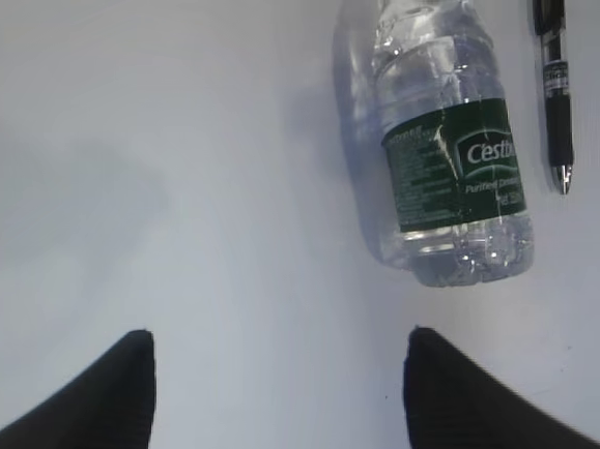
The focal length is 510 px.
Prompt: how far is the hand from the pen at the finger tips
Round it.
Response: Close to 24 centimetres.

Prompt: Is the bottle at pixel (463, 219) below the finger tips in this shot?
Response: No.

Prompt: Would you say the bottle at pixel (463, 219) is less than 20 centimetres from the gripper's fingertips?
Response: yes

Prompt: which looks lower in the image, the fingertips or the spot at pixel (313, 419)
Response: In the image, the spot at pixel (313, 419) appears lower than the fingertips.

